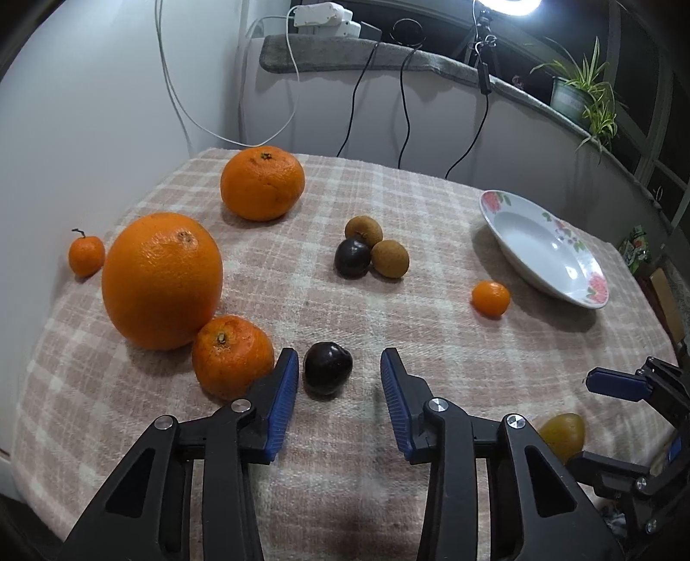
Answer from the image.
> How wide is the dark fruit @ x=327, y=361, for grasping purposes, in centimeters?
2.1 centimeters.
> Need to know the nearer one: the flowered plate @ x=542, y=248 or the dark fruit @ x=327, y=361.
The dark fruit.
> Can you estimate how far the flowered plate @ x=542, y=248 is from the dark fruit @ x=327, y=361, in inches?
11.1 inches.
